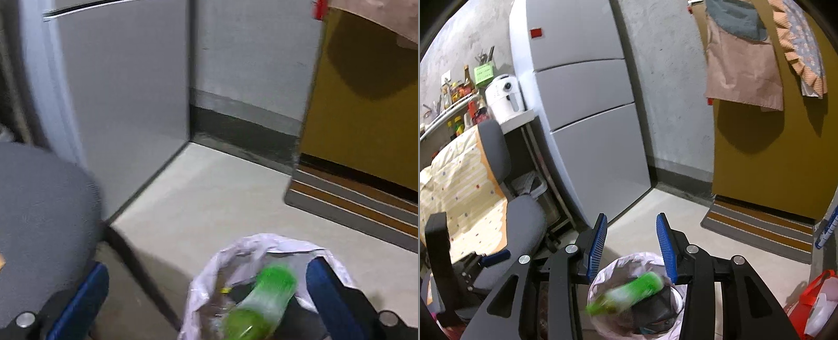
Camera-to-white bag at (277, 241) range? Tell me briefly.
About 0.42 metres from the camera.
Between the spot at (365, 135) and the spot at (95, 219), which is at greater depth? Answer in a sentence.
The spot at (365, 135) is deeper.
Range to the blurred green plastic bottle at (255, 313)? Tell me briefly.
Depth: 0.31 metres.
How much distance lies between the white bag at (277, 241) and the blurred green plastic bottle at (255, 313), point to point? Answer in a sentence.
They're about 0.14 metres apart.
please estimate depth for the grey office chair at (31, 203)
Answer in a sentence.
That's 0.21 metres.
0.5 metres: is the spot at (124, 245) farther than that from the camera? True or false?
false
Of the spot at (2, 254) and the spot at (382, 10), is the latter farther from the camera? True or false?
true
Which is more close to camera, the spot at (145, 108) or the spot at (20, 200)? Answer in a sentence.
The spot at (20, 200) is closer.
